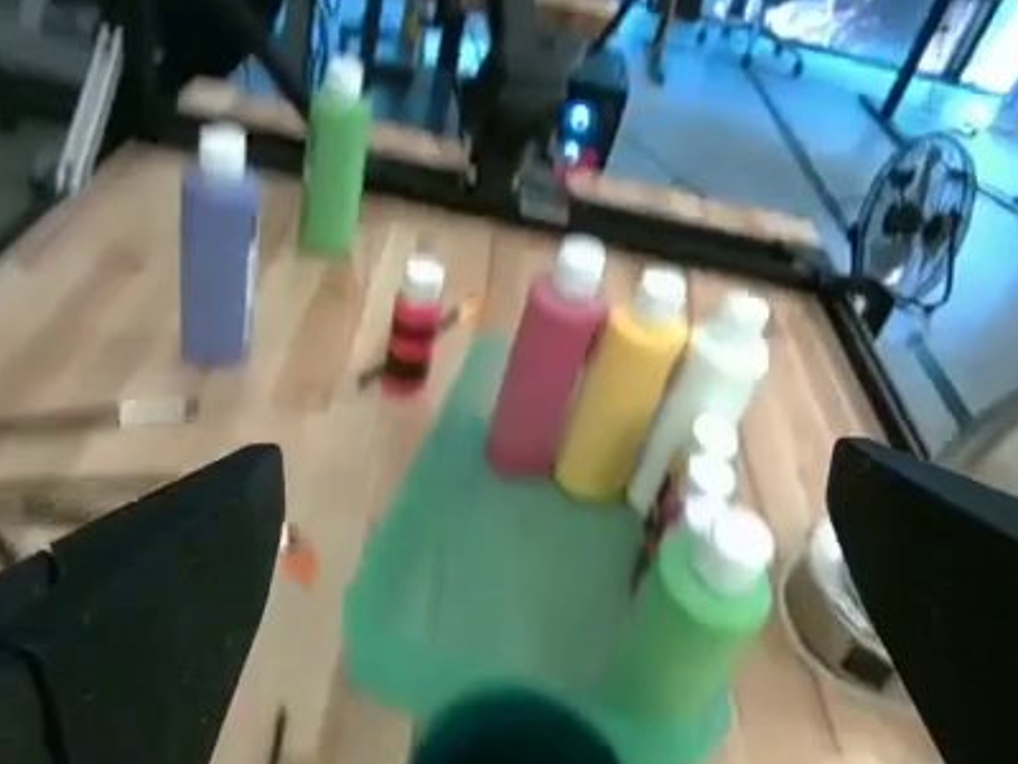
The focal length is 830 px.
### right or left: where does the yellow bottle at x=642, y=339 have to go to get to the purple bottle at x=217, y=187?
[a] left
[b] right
a

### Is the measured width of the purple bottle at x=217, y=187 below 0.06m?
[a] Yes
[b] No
a

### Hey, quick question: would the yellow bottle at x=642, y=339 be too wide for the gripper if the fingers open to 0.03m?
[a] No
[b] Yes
b

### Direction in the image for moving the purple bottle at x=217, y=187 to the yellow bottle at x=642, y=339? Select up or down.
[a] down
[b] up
a

